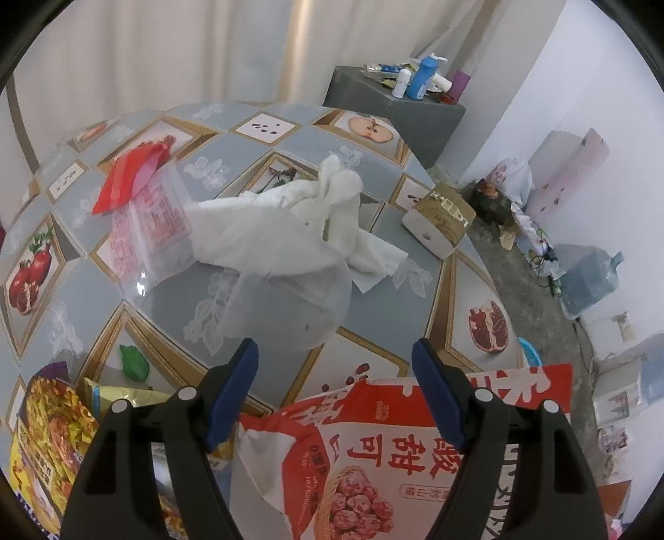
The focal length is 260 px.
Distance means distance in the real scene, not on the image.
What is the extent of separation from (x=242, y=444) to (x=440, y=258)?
0.221 m

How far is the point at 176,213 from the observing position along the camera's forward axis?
17.0cm

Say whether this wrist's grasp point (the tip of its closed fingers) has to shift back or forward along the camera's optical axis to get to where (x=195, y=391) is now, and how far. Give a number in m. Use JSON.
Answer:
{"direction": "back", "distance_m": 0.061}

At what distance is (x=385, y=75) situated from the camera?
69.4cm

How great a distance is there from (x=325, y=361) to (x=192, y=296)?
103mm

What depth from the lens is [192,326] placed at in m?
0.152

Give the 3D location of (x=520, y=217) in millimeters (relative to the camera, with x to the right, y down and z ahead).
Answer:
(967, -314, 1024)

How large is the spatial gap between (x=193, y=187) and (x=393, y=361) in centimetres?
23.2

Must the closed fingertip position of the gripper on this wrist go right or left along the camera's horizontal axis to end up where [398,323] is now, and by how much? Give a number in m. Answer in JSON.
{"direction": "right", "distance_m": 0.050}

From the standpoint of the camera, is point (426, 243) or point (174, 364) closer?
point (174, 364)

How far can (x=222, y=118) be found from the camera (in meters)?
0.273

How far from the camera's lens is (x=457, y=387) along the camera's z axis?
0.073 metres

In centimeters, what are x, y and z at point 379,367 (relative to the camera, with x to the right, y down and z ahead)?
(3.3, 6.0, 16.7)

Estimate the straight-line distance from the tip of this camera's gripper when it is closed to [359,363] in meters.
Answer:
0.045

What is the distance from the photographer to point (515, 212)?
1.027 m

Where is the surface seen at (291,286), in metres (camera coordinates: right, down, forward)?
(-0.028, 0.005, 0.182)

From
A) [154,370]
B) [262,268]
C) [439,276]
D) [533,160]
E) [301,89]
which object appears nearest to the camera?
[154,370]

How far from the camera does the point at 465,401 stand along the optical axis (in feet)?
0.220

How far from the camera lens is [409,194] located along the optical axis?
267 mm

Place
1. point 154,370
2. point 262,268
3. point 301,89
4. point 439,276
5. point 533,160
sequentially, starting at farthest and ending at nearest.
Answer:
point 533,160 → point 301,89 → point 439,276 → point 262,268 → point 154,370

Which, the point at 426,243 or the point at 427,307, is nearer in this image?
the point at 427,307

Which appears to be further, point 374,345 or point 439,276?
point 439,276

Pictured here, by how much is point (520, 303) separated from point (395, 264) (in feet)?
3.386

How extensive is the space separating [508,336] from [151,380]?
30.5cm

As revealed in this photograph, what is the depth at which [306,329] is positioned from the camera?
0.556ft

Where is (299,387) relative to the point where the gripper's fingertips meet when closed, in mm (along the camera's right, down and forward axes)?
(-20, 33, 19)

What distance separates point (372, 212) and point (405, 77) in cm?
69.6
